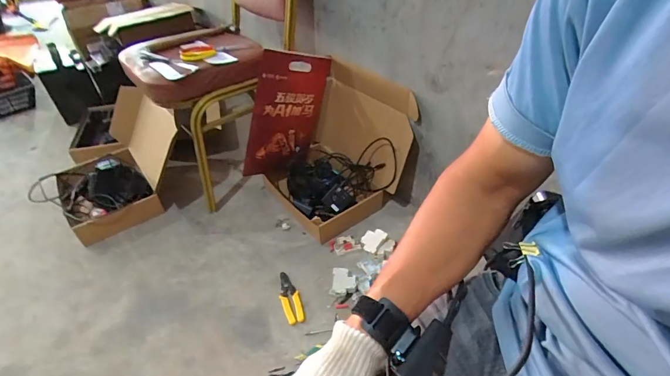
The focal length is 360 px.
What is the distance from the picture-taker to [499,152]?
330mm

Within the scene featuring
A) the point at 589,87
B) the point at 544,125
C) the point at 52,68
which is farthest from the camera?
the point at 52,68

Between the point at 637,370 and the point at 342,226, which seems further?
the point at 342,226

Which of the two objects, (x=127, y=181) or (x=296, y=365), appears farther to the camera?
(x=127, y=181)

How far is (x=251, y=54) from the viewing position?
46.57 inches

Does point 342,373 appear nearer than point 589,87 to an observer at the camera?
No

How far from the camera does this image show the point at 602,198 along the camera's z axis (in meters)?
0.238

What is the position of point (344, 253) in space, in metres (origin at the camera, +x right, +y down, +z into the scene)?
(0.030, 0.200, 1.112)

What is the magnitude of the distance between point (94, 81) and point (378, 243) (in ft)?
6.607

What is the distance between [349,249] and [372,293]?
76.4 cm

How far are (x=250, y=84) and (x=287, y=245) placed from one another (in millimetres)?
535

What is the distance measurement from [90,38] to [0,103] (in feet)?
2.048

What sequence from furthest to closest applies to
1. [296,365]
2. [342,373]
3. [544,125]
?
[296,365] → [342,373] → [544,125]

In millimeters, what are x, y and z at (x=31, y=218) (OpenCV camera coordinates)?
(-1153, 115, 1382)

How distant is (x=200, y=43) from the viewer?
1308 mm

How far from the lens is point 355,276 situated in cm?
102.6

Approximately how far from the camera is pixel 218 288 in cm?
106.8

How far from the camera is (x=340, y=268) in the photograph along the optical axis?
3.409 feet

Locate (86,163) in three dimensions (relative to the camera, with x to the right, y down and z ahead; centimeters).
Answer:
(-100.7, -10.1, 147.2)

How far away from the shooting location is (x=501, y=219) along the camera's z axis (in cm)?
38.7

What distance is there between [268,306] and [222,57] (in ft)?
2.628

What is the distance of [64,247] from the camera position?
1221 millimetres

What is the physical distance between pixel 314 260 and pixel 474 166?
0.815 m
